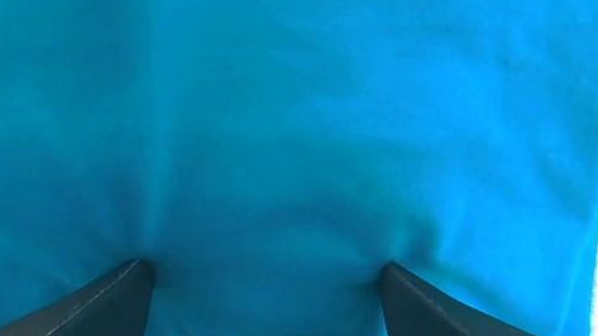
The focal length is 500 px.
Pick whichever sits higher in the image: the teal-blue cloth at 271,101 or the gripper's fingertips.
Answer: the teal-blue cloth at 271,101
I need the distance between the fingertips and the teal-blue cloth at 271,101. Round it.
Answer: 0.05 meters
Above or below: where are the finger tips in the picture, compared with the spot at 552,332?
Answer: above
